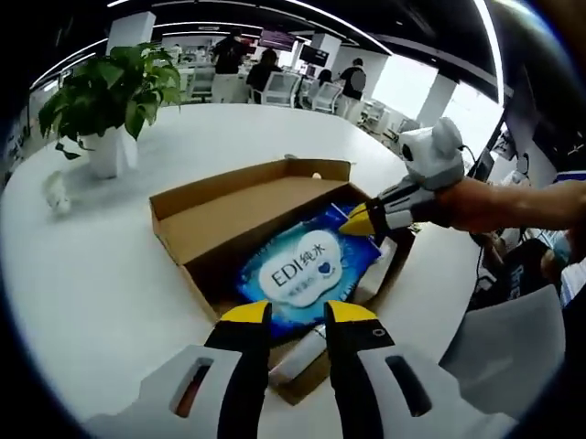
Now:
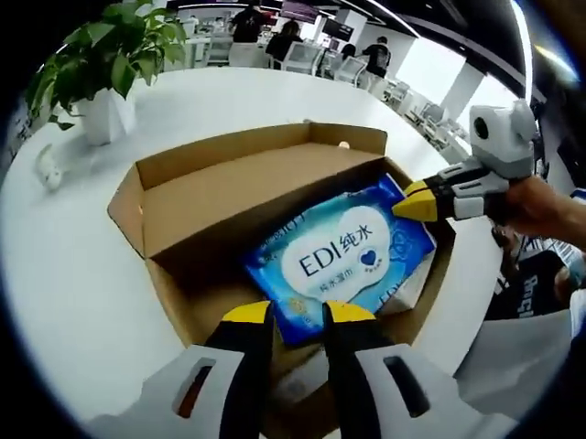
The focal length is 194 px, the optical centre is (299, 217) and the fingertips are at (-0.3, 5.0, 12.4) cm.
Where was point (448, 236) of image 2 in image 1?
[407, 238]
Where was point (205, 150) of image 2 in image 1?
[206, 188]
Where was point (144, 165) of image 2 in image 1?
[156, 200]
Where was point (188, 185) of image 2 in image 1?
[191, 216]
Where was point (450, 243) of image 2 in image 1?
[409, 244]
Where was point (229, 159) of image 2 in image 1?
[224, 194]
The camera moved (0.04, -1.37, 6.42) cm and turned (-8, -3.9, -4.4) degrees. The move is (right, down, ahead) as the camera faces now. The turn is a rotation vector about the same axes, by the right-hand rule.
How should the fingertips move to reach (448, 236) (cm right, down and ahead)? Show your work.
Same point in image 1: (407, 238)
Lens distortion: too large to triangulate
Estimated depth ≈ 19.4 cm
Right of the camera ≈ 19.0 cm
Down from the camera ≈ 2.4 cm
From the fingertips = (right, down, depth) − fingertips = (19.0, 2.4, 19.4) − (-0.3, 5.0, 12.4) = (19.3, -2.6, 7.0) cm
Between the fingers? no
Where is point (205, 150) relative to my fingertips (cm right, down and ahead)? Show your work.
Same point in image 1: (206, 188)
Lens distortion: too large to triangulate
Estimated depth ≈ 22.6 cm
Right of the camera ≈ -12.6 cm
Down from the camera ≈ -9.0 cm
From the fingertips = (right, down, depth) − fingertips = (-12.6, -9.0, 22.6) − (-0.3, 5.0, 12.4) = (-12.3, -14.0, 10.2) cm
Between the fingers? no
